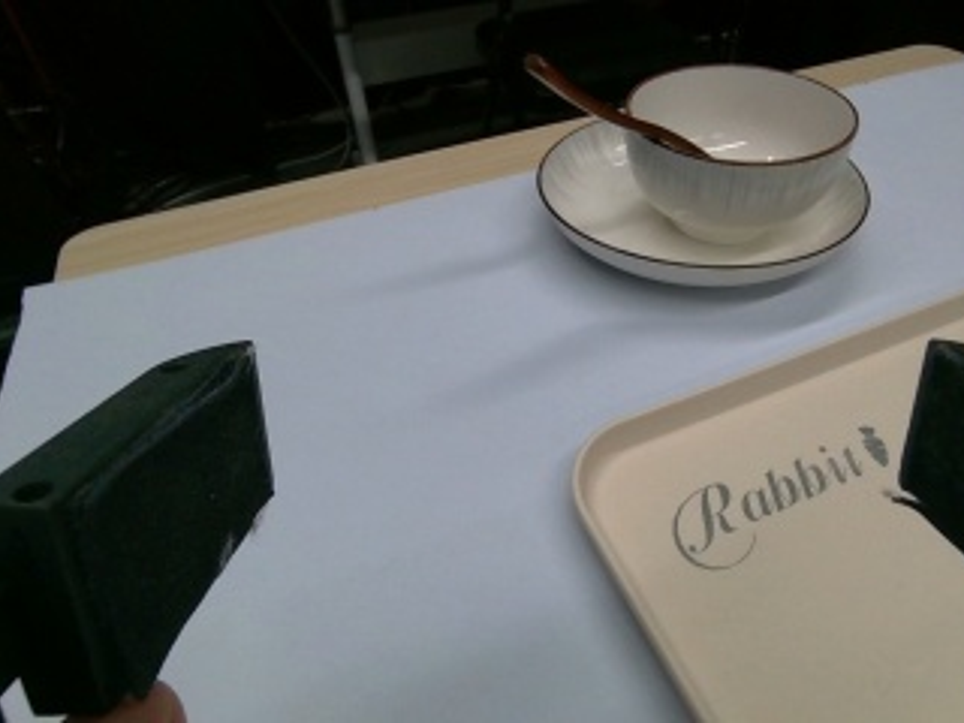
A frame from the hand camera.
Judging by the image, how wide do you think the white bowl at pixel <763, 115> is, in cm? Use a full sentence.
The physical width of the white bowl at pixel <763, 115> comes out to 10.2 cm.
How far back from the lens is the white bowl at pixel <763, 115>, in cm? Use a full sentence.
The white bowl at pixel <763, 115> appears at a camera distance of 36.9 cm.
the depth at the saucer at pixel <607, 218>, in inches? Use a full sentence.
From the viewpoint of this photo, the saucer at pixel <607, 218> is 15.0 in away.
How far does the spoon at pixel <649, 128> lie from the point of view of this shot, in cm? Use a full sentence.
The spoon at pixel <649, 128> has a depth from the camera of 30.2 cm.
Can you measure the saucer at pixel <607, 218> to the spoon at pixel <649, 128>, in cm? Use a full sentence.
Between the saucer at pixel <607, 218> and the spoon at pixel <649, 128>, the distance is 8.4 cm.
